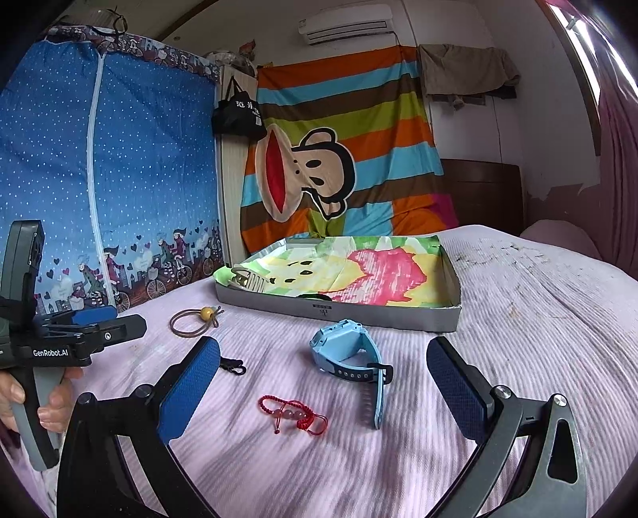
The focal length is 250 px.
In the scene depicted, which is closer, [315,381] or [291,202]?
[315,381]

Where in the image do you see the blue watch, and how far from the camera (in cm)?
(351, 355), 23.6 cm

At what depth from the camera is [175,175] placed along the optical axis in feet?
3.070

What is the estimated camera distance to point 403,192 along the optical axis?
1.379 metres

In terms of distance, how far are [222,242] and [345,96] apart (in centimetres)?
134.3

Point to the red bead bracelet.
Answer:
(293, 414)

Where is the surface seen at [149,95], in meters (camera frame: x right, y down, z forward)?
(-0.768, -0.778, 0.686)

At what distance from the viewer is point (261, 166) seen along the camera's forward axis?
1.494m

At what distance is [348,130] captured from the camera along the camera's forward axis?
1.509 metres

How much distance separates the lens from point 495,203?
133.1 centimetres

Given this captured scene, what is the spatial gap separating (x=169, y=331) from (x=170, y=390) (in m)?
0.246

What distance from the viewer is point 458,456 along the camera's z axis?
0.343 ft

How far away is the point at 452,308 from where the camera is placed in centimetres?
24.0

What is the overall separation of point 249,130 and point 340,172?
0.648m

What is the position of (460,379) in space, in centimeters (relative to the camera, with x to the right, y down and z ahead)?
(5.1, 4.1, 7.3)

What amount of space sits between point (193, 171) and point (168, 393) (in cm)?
125.3

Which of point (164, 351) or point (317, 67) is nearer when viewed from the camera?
point (164, 351)

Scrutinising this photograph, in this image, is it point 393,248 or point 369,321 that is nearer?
point 369,321

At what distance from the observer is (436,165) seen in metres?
1.382
